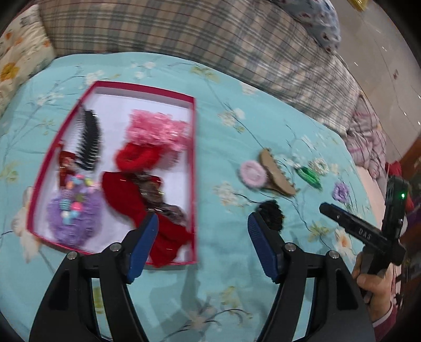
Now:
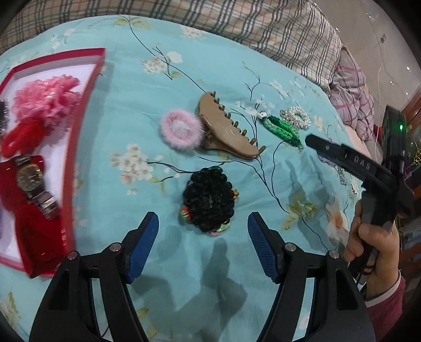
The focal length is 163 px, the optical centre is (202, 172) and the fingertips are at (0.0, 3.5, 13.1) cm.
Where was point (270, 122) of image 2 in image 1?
[302, 171]
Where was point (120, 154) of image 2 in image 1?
[218, 186]
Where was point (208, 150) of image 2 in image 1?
[265, 189]
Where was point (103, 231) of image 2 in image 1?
[210, 236]
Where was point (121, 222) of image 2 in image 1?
[223, 230]
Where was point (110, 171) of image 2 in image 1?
[213, 197]
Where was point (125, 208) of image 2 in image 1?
[225, 221]
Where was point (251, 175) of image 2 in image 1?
[290, 207]
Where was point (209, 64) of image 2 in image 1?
[262, 122]
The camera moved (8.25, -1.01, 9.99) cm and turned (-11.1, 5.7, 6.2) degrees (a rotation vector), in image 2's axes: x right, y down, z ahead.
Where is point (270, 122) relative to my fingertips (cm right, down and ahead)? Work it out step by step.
Same point in image 1: (302, 171)
Lens distortion: too large to triangulate
Depth by eye ~ 23.8 cm
Right of the camera ~ 11.0 cm
Down from the camera ~ -8.1 cm
From the fingertips = (right, down, depth) - fingertips = (11.0, -8.1, 23.8) - (0.0, 3.5, 13.1) = (11.0, -11.6, 10.7) cm
Between the fingers? no
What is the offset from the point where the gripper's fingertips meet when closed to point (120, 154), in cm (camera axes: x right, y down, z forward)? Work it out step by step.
Same point in image 1: (218, 186)
Lens distortion: too large to triangulate
Depth by eye ~ 15.0 cm
Right of the camera ~ -8.3 cm
Down from the camera ~ -1.9 cm
From the fingertips = (right, down, depth) - fingertips = (-8.3, -1.9, 15.0) - (0.0, 3.5, 13.1) = (-8.3, -5.4, 1.9) cm
Between the fingers? no
